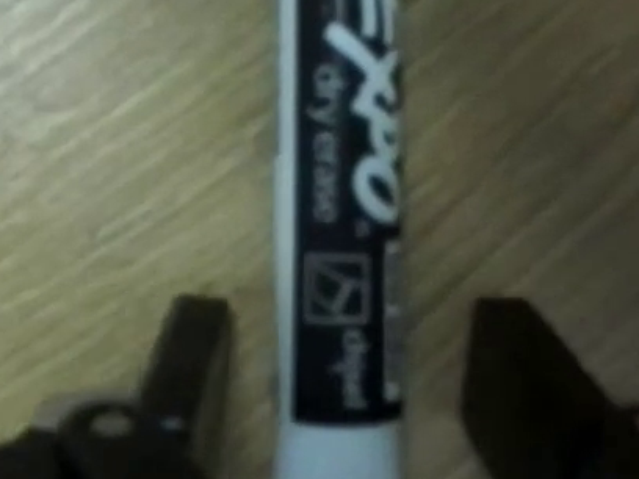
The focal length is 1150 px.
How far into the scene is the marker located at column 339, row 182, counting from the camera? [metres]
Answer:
The marker located at column 339, row 182 has a depth from the camera of 0.151 meters.
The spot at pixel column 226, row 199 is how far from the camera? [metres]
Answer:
By my estimate, the spot at pixel column 226, row 199 is 0.166 meters from the camera.
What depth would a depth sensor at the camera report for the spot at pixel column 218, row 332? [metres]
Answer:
From where the picture was taken, the spot at pixel column 218, row 332 is about 0.154 meters away.
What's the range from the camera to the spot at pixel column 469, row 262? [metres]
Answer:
In camera coordinates, the spot at pixel column 469, row 262 has a depth of 0.176 meters.
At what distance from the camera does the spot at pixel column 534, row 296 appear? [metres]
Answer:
From the lens, the spot at pixel column 534, row 296 is about 0.179 meters away.
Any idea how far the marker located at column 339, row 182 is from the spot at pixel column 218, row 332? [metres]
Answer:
The marker located at column 339, row 182 and the spot at pixel column 218, row 332 sit about 0.026 meters from each other.
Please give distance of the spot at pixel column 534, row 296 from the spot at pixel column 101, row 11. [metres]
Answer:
Measured point to point, the spot at pixel column 534, row 296 and the spot at pixel column 101, row 11 are 0.076 meters apart.
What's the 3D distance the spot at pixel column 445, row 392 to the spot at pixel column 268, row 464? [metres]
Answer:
Measured in 3D, the distance from the spot at pixel column 445, row 392 to the spot at pixel column 268, row 464 is 0.029 meters.
